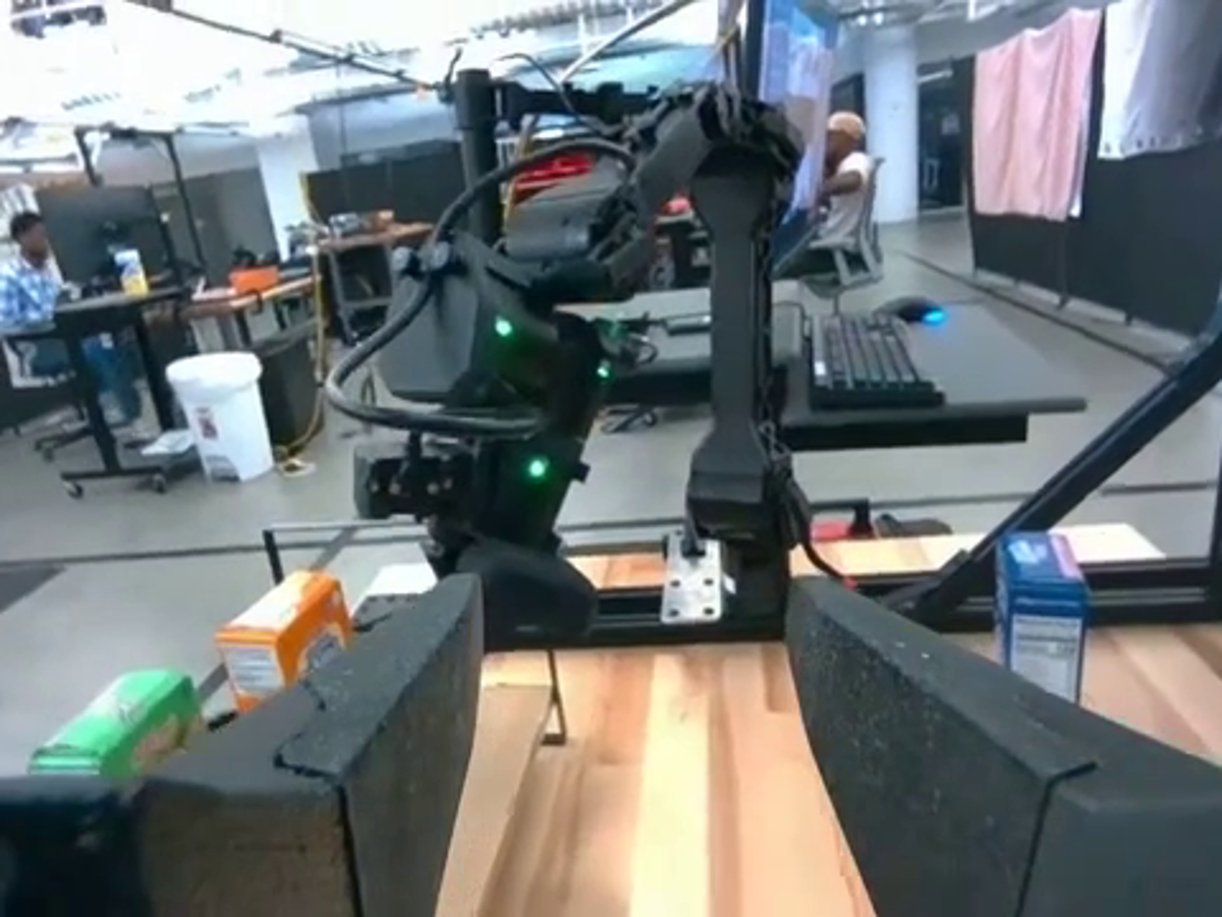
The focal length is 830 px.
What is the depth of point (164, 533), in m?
3.586
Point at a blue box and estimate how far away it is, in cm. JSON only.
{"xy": [1045, 599], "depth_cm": 48.8}
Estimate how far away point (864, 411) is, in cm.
102.7
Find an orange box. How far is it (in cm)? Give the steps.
Pixel: (286, 635)
Edges: (228, 671), (342, 595)
Size in pixels = √((342 − 228)² + (671 − 595)²) = 137 px
Actual size ≈ 8.2 cm
Depth = focal length × actual size / size in pixels = 830 × 8.2 / 137 = 49.7 cm
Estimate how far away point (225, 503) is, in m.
3.842
